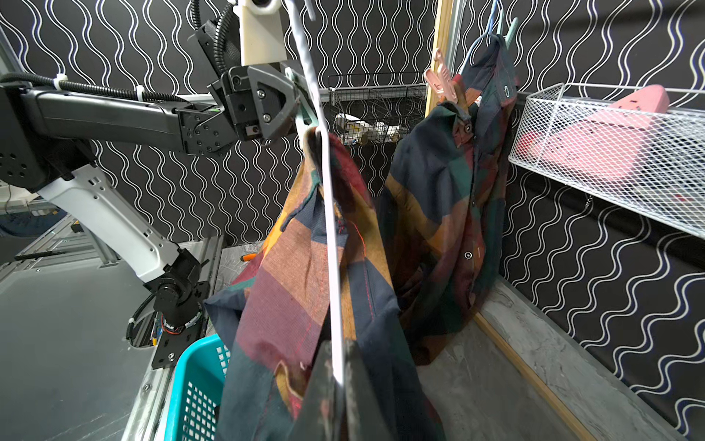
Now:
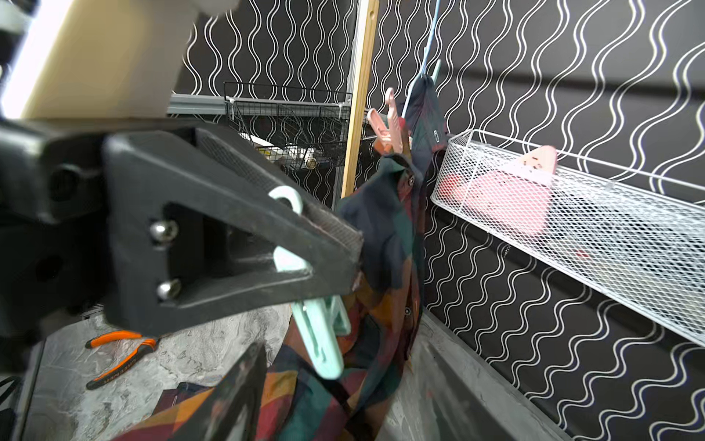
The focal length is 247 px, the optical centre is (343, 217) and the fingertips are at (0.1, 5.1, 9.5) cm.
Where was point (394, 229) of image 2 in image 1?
[447, 168]
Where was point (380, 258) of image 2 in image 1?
[432, 192]
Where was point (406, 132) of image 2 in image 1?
[462, 86]
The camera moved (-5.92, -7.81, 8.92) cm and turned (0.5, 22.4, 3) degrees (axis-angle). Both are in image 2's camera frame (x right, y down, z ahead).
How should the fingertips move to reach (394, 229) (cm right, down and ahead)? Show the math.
Match in image 1: (447, 168)
Lens distortion: small, but non-square pixels can throw off triangulation
Estimated depth ≈ 29.1 cm
Right of the camera = (x − centre x) × depth ÷ focal length = (394 − 343) × 29.1 ÷ 247 = 6.0 cm
Down from the camera = (y − centre y) × depth ÷ focal length = (229 − 217) × 29.1 ÷ 247 = 1.4 cm
Offset = (right, down, depth) − fingertips = (6.0, 1.4, 29.1) − (0.1, 5.1, 9.5) = (5.9, -3.7, 19.6) cm
Would closing now pinch that exact spot? no
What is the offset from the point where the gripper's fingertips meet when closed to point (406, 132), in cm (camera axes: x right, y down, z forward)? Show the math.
Match in image 1: (462, 86)
Lens distortion: small
With the camera's turn undone = (462, 86) rotated by (-0.5, -22.4, -3) degrees = (351, 98)
Shift in x = 351 − 406 = -55 px
Pixels from centre = 351 − 343 = 8 px
Depth = (focal length × move right − pixels from centre × move ahead) ÷ shift = (247 × (-5.92) − 8 × 8.92) ÷ (-55) = (-1462.24 − 71.36) ÷ (-55) = -1533.6 ÷ (-55) = 27.9 cm
Right of the camera ≈ 7.1 cm
Down from the camera ≈ -8.9 cm
Offset = (right, down, depth) − fingertips = (7.1, -8.9, 27.9) − (0.1, 5.1, 9.5) = (7.0, -14.0, 18.4) cm
Would closing now pinch that exact spot? no
